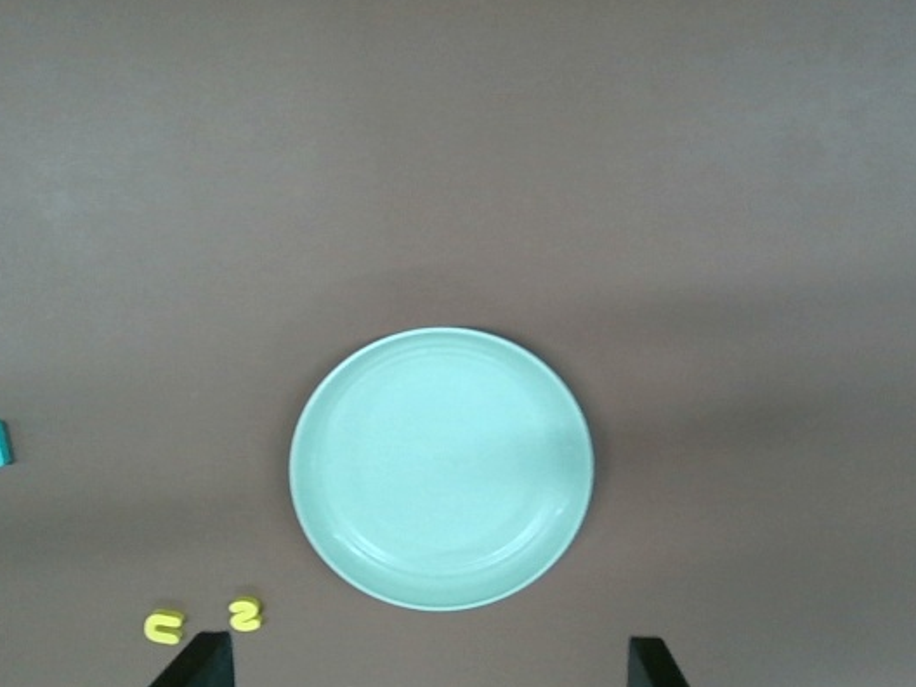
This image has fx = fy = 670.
In this picture, how far from the camera is the round mid-blue plate at 439,465? No need to be exact.
Answer: Approximately 46 cm.
8 cm: is the round mid-blue plate at 439,465 wider than that? Write 1 for yes and 0 for no.
Answer: 1
